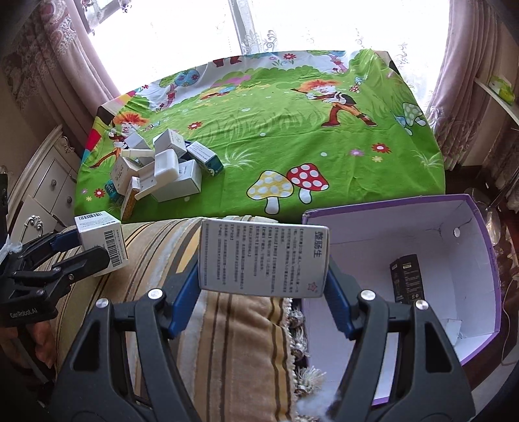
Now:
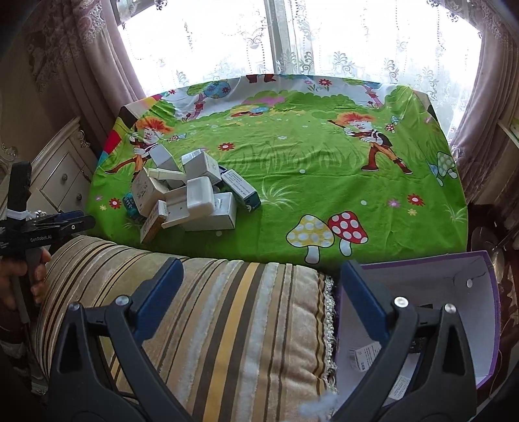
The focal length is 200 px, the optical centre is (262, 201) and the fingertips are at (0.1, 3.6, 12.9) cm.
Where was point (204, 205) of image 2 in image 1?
[168, 171]
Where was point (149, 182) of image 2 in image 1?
[124, 164]
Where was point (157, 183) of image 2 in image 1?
[131, 163]
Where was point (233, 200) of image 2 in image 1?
[196, 166]
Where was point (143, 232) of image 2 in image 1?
[122, 210]
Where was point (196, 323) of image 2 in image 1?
[152, 268]
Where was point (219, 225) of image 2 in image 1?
[186, 191]
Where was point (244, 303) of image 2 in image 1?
[196, 247]
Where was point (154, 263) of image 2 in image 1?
[128, 229]
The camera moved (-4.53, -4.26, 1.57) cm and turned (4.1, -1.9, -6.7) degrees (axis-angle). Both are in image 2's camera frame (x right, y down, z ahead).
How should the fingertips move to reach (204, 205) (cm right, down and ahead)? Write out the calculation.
Match in image 1: (168, 171)
Lens distortion: too large to triangulate
Depth ≈ 24.8 cm
Right of the camera ≈ -7.5 cm
Down from the camera ≈ 0.5 cm
Offset = (right, down, depth) − fingertips = (-7.5, 0.5, 24.8) − (0.1, 3.6, 12.9) = (-7.6, -3.1, 11.9) cm
Would the fingertips close on that exact spot? no
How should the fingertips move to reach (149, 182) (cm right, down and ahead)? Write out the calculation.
Match in image 1: (124, 164)
Lens distortion: too large to triangulate
Depth ≈ 29.2 cm
Right of the camera ≈ -18.8 cm
Down from the camera ≈ -3.1 cm
Offset = (right, down, depth) − fingertips = (-18.8, -3.1, 29.2) − (0.1, 3.6, 12.9) = (-18.9, -6.7, 16.3) cm
Would the fingertips close on that exact spot? no
